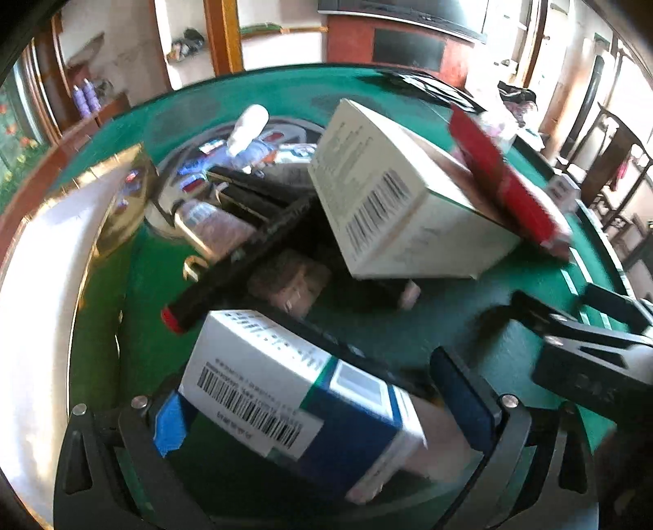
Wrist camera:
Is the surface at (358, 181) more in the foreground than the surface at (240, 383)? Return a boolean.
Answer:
false
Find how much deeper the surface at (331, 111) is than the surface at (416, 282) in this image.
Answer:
128 mm
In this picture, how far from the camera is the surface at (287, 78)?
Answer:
365 mm
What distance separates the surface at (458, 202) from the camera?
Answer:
70 mm
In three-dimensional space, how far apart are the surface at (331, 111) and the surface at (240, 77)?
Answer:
319 mm
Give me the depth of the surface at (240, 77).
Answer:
396 mm
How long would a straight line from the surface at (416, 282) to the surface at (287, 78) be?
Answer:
454 mm
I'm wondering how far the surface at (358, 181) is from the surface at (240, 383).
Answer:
79 mm
